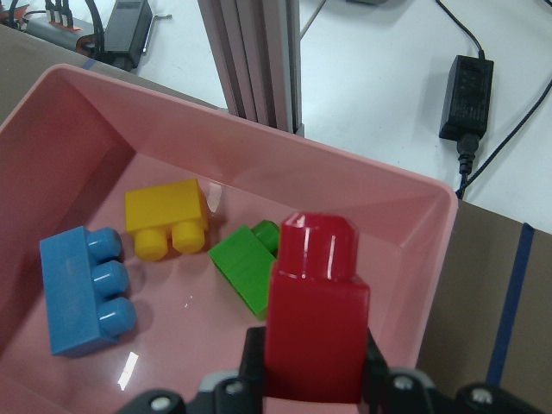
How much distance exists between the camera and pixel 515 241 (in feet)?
1.108

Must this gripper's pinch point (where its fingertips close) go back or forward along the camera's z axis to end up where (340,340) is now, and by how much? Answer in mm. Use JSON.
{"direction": "back", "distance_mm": 34}

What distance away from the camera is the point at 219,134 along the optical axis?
1.011ft

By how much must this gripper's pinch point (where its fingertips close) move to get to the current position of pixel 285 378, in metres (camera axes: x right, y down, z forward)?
(-0.009, -0.004, -0.034)

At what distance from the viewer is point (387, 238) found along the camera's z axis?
33.9 cm

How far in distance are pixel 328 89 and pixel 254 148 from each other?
25.8cm

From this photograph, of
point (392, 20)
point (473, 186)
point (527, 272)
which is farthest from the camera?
point (392, 20)

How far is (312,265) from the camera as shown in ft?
0.426

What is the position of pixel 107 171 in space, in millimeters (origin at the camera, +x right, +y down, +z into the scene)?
(-168, -35, 395)

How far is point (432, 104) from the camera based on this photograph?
50.2 cm

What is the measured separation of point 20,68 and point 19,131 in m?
0.211

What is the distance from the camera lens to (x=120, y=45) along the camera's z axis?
1.752 feet

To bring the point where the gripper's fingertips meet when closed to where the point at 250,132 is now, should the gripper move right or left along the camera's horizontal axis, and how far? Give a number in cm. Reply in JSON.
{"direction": "left", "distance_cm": 3.1}

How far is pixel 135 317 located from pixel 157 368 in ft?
0.142

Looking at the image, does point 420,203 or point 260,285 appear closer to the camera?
point 420,203

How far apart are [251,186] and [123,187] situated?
127mm

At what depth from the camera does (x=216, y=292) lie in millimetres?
337

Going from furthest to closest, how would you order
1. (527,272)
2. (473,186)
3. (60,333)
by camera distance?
(473,186) → (527,272) → (60,333)

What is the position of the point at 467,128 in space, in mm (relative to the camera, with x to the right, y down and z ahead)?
(213, -88, 452)

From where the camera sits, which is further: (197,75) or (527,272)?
(197,75)

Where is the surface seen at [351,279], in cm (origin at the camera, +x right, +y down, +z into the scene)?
(2.4, 2.4, 13.2)

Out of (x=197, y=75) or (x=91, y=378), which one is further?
(x=197, y=75)

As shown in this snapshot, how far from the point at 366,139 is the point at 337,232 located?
0.378 meters

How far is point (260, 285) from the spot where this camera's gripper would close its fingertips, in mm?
146

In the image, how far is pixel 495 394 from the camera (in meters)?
0.103

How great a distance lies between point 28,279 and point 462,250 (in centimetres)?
37.6

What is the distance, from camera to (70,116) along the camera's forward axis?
13.76 inches
